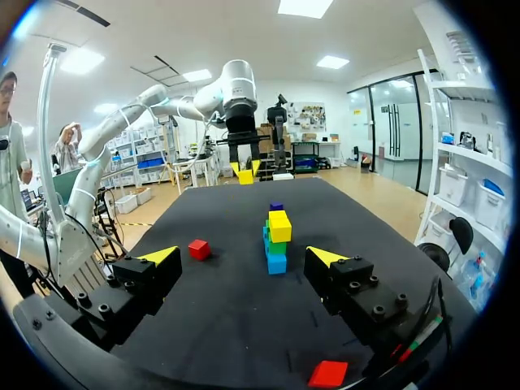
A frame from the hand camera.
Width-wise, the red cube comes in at 4.6 centimetres.
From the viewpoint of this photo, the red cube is 31.8 centimetres away.
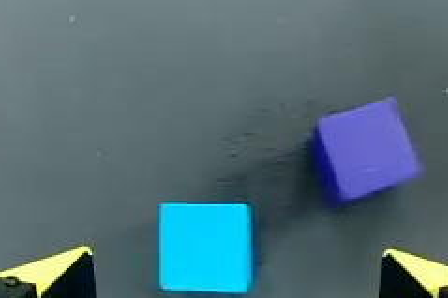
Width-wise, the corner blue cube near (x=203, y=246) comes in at 3.2 centimetres.
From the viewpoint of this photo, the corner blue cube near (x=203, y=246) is 12.6 centimetres away.
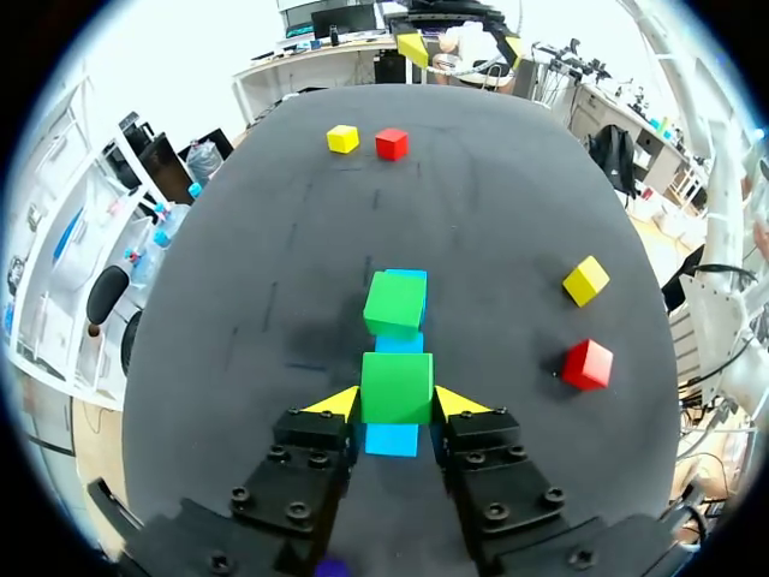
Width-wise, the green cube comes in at 3.2 centimetres.
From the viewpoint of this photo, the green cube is 10.2 centimetres away.
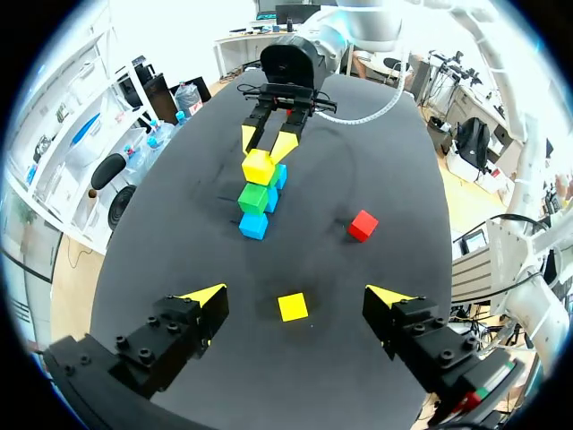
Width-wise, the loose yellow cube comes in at 3.1 centimetres.
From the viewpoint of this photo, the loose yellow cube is 20.8 centimetres away.
